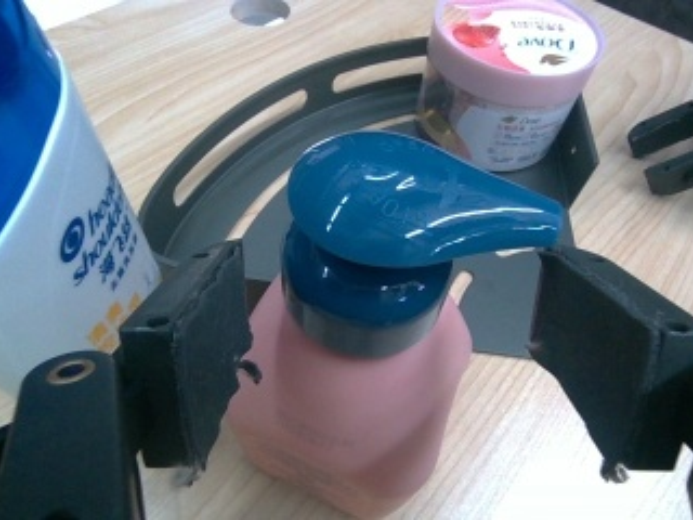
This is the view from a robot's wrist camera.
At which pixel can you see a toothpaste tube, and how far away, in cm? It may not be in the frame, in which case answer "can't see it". can't see it
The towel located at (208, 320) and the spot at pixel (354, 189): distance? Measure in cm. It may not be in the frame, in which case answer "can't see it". can't see it
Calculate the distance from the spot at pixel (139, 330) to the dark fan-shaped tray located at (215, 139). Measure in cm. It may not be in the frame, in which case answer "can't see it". 20.4
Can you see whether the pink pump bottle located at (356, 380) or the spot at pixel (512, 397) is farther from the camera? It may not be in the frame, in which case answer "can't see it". spot at pixel (512, 397)
